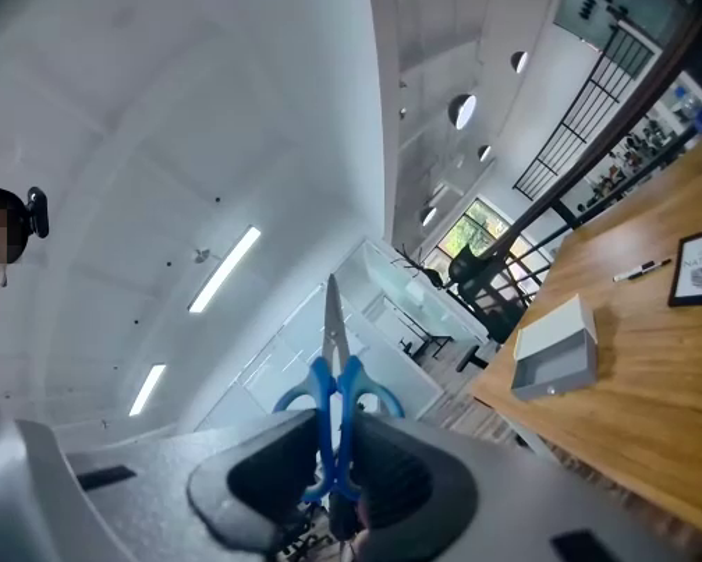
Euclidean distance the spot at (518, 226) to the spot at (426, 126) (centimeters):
496
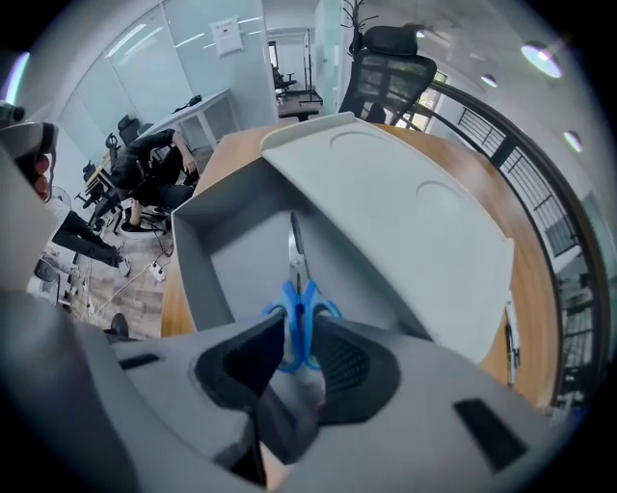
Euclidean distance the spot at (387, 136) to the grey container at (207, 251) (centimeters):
27
